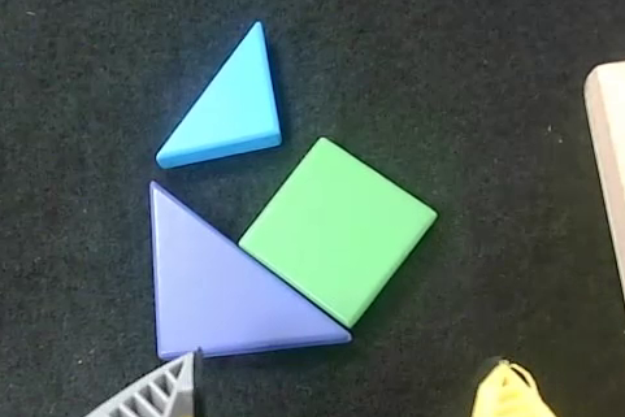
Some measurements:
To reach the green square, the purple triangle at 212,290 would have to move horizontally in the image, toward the right.
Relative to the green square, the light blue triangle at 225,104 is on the left in the image.
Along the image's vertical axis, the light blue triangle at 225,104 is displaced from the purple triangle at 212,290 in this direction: up.
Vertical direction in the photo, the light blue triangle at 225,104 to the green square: down.
